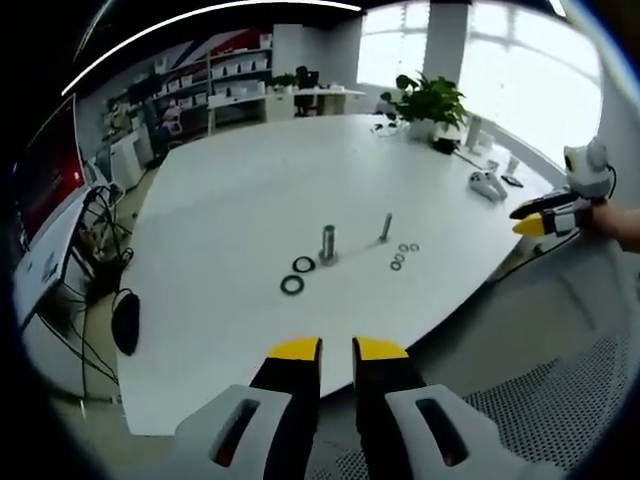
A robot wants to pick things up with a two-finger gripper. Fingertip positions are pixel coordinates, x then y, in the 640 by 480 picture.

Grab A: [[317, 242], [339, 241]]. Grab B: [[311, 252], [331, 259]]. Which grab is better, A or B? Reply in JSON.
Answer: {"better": "A", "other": "misses"}

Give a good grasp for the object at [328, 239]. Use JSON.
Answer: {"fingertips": [[316, 244], [340, 243]]}

